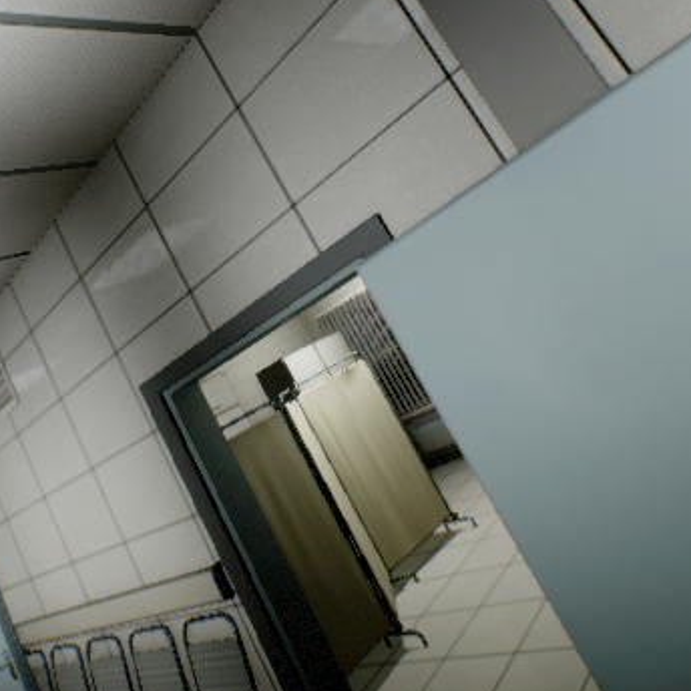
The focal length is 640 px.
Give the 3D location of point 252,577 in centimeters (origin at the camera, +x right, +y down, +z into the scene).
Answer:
(-49, 112, 343)

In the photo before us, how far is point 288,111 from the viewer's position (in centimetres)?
240

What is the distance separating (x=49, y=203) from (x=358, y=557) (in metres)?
3.01

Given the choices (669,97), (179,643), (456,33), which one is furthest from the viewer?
(179,643)

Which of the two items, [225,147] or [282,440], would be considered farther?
[282,440]

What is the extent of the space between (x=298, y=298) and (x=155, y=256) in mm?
937

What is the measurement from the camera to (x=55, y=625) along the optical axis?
498 centimetres

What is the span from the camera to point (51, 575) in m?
4.91

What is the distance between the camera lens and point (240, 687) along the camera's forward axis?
3576mm

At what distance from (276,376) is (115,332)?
4.58m

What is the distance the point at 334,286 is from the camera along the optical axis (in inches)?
103

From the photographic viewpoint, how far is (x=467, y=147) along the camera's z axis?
6.77 ft

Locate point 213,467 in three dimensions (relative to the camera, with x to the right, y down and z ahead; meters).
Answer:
(-0.70, 0.60, 3.43)

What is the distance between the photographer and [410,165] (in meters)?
2.19

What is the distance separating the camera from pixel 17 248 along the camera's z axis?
11.9 ft

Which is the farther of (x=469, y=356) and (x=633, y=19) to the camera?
(x=469, y=356)

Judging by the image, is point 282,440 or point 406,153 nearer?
point 406,153

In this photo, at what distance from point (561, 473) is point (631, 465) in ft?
0.71

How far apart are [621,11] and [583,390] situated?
106 cm

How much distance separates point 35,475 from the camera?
463 cm

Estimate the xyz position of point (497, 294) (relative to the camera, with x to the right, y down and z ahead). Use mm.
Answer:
(452, -173, 2034)

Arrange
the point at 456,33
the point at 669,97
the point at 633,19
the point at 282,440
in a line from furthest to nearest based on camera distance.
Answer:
the point at 282,440
the point at 456,33
the point at 633,19
the point at 669,97

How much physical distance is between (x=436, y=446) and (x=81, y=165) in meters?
6.44
